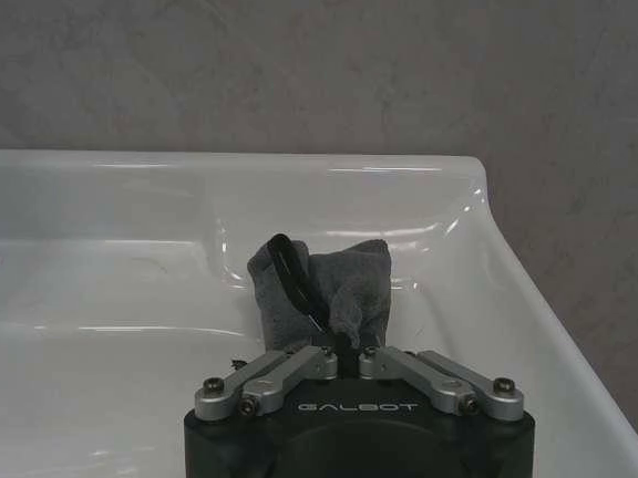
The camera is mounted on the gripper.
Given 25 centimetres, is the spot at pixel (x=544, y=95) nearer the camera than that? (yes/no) No
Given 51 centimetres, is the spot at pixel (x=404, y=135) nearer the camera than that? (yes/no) Yes
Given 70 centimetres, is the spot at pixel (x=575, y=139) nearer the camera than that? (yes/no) Yes
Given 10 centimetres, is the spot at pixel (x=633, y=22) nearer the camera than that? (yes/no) No
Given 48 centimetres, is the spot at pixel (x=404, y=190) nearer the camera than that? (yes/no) Yes
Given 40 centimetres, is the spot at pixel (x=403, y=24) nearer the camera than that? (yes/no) Yes
